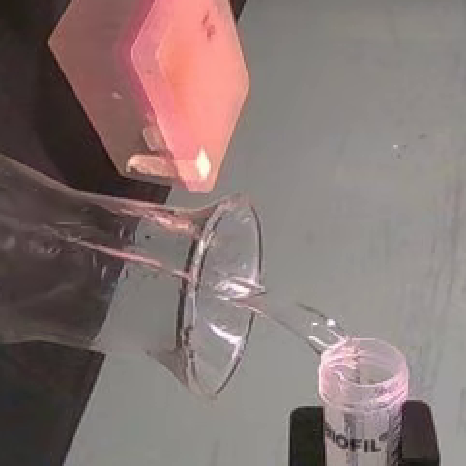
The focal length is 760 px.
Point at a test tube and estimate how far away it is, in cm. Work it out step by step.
Location: (364, 378)
Edge pixels: (327, 460), (397, 460)
Apparent size = 397 - 327 = 70 px
True size ≈ 1.4 cm
Depth = focal length × true size / apparent size = 760 × 1.4 / 70 = 15.2 cm
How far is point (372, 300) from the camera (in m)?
0.819
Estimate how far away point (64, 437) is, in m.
0.406
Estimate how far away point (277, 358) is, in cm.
79.4
